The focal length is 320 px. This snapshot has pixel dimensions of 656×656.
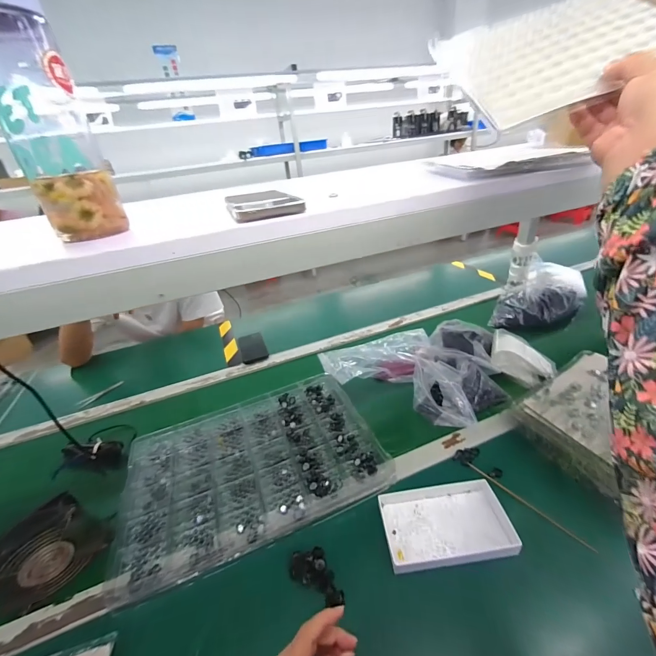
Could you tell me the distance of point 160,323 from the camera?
1223mm

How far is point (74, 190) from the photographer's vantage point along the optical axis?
1.000ft

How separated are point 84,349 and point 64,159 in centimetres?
90.5

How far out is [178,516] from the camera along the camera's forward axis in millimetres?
519

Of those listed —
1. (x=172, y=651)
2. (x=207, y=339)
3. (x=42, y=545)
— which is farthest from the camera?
(x=207, y=339)

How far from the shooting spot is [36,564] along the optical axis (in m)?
0.43

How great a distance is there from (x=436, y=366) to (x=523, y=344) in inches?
9.90

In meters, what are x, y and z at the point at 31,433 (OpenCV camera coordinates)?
(-0.731, 0.260, 0.784)

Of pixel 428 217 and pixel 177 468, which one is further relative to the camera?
pixel 177 468

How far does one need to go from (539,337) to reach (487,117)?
29.61 inches

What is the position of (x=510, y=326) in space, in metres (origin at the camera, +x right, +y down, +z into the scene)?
(0.529, -0.004, 0.921)

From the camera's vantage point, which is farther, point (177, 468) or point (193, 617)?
point (177, 468)

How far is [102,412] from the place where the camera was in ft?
2.63

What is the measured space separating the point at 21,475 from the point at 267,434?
0.61 meters

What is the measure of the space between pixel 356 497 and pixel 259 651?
22.5cm

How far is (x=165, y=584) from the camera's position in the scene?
0.45 m

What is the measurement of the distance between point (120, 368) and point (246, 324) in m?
0.53

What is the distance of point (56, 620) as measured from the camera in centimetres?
43.8

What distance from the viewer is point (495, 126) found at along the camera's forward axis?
12.46 inches

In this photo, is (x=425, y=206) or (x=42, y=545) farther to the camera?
(x=42, y=545)

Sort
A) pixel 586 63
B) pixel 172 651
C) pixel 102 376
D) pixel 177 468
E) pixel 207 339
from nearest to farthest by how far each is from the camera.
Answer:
pixel 586 63
pixel 172 651
pixel 177 468
pixel 102 376
pixel 207 339

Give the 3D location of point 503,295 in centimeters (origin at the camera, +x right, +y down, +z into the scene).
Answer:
(54.0, -10.0, 97.6)

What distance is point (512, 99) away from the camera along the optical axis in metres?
0.32
